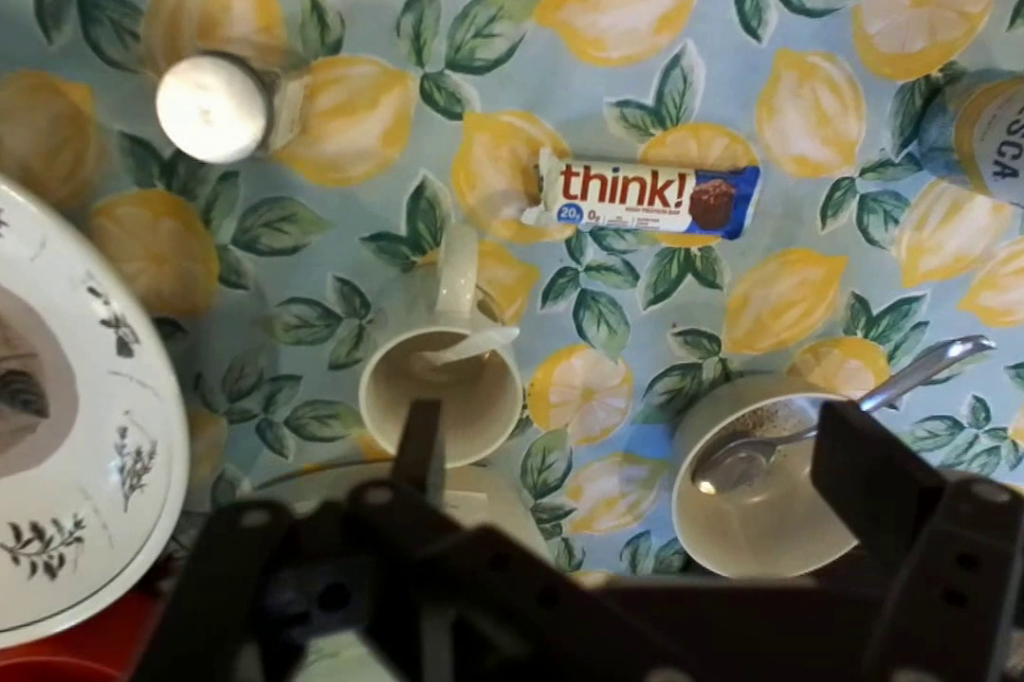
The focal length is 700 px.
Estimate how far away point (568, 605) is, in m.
0.08
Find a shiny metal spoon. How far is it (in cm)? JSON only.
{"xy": [734, 467], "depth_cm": 48.0}
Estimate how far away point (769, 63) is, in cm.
38.8
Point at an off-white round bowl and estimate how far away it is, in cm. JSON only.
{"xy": [763, 531], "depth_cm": 48.2}
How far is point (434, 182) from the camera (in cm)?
39.6
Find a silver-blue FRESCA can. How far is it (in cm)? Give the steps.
Location: (1013, 134)
Edges: (1010, 202), (1023, 73)
Size in pixels = sqrt((1023 - 1010)^2 + (202 - 73)^2) = 130 px
Physical size: about 6.6 cm
Distance from the camera = focal length * physical size / size in pixels = 700 * 6.6 / 130 = 35.5 cm
